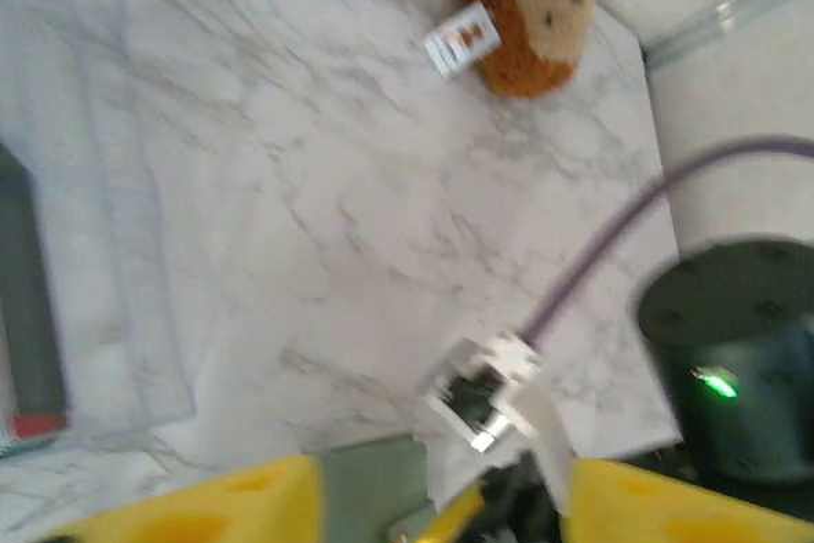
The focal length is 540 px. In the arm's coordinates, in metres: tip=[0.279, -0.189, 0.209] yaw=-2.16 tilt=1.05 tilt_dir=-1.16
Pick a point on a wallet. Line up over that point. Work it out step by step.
Wallet: at (361, 527)
Going straight down, the gripper lands at: (132, 479)
Error right in the image ≈ 0.117 m
Error up in the image ≈ -0.023 m
Image right, in the arm's axes = (cos(yaw), sin(yaw)) = (cos(-2.16), sin(-2.16)) = (-0.556, -0.831)
Image up, in the arm's axes = (-sin(yaw), cos(yaw)) = (0.831, -0.556)
Move = error right · image right + error up · image up = 0.117 · (-0.556, -0.831) + (-0.023) · (0.831, -0.556) = (-0.084, -0.084) m
Goal = tip + move = (0.279, -0.189) + (-0.084, -0.084) = (0.195, -0.273) m
Length of the move = √((-0.084)² + (-0.084)²) = 0.119 m
Lined up to begin with (within 0.02 m)? 0.119 ≥ 0.02, so no
